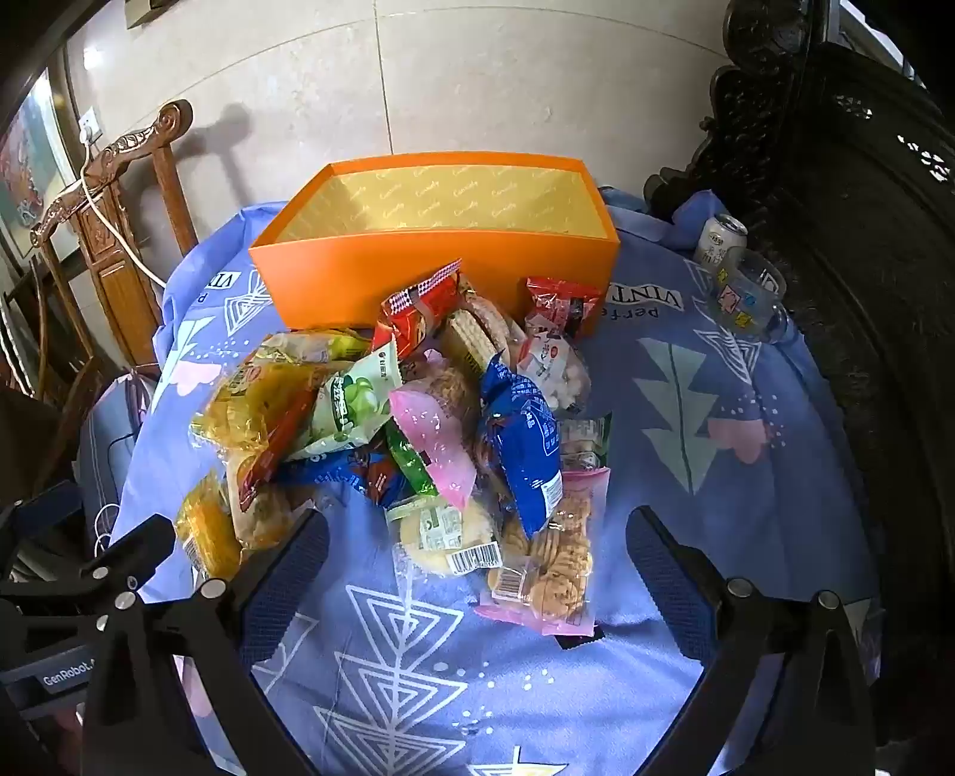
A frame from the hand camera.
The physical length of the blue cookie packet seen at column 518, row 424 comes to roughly 4 inches.
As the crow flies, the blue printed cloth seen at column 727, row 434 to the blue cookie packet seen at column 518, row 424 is 10 inches.
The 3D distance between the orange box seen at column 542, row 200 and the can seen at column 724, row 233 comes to 10 inches.
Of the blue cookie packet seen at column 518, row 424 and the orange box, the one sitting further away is the orange box.
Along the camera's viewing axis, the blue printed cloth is 12 inches out.
